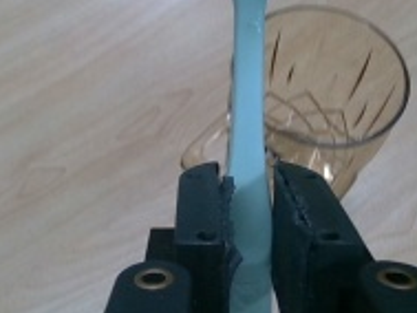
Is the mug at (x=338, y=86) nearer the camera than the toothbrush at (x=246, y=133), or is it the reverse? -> I'd say the toothbrush.
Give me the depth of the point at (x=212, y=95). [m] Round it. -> The point at (x=212, y=95) sits about 0.33 m away.
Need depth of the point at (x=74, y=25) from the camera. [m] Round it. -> Roughly 0.36 m.
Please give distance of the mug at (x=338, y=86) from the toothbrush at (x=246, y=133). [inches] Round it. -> Somewhere around 6 in.
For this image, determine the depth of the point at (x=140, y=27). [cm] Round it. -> Estimated at 36 cm.
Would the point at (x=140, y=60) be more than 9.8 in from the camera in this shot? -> Yes.
